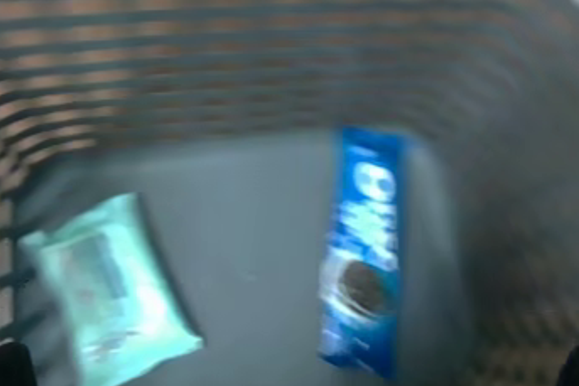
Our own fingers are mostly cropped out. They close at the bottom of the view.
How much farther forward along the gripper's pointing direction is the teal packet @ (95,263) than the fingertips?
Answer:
Looks like 0.260 metres.
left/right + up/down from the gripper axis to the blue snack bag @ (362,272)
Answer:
The gripper should go 0.055 metres to the right and 0.185 metres down.
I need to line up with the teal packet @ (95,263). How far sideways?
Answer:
Should be 0.143 metres to the left.
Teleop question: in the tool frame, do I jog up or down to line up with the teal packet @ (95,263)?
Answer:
To aim directly at the teal packet @ (95,263), the end effector must shift, in its own frame, down.
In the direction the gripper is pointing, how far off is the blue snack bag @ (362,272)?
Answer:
Approximately 0.292 metres.
